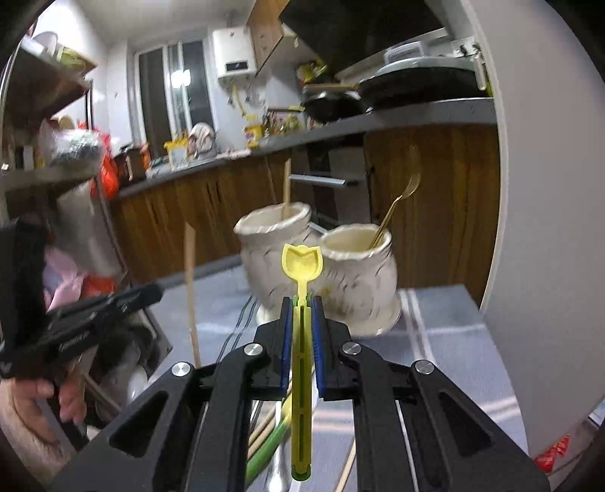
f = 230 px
> Depth to point (154, 358), please.
29.2 in from the camera.
> Is point (401, 161) or the yellow plastic spoon at (301, 265) the nearer one?
The yellow plastic spoon at (301, 265) is in front.
> ok so point (282, 147) and point (455, 184), which one is further away from the camera in this shot
Point (282, 147) lies farther out.
> What's the depth to point (443, 209)?
Approximately 16.0 in.
